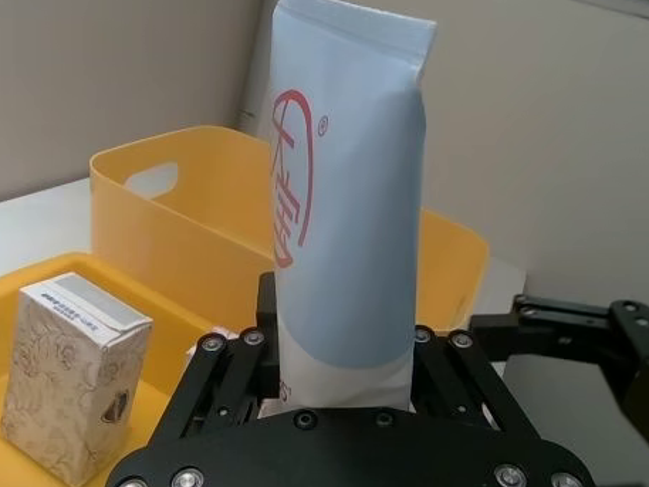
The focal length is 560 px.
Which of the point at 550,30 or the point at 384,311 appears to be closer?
the point at 384,311

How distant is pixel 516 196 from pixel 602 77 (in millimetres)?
163

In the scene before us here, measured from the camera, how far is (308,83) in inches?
4.35

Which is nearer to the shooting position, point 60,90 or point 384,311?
point 384,311

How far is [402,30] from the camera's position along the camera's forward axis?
0.318 feet

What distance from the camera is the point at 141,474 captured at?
10.9 centimetres

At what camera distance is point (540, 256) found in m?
0.70

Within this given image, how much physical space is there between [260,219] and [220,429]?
1.517ft

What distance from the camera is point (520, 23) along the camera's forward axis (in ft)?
2.04

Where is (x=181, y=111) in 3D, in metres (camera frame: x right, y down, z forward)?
(-0.188, -0.173, 0.724)

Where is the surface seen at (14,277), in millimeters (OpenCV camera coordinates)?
(-189, 21, 337)

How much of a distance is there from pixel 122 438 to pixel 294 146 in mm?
267

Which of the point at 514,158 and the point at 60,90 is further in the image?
the point at 514,158

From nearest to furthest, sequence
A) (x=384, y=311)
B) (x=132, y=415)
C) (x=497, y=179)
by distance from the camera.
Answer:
(x=384, y=311) → (x=132, y=415) → (x=497, y=179)

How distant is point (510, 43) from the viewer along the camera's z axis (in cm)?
63.1

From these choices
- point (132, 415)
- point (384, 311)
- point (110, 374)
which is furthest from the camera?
point (132, 415)

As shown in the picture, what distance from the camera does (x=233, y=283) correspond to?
375 millimetres

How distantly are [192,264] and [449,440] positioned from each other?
0.956 feet

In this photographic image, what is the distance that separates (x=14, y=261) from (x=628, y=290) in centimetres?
65.5

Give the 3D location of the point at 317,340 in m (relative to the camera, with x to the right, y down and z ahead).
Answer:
(-0.002, 0.021, 0.125)

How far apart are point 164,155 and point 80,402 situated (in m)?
0.28

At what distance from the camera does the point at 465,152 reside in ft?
2.28

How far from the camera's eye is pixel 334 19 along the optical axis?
10.4 centimetres
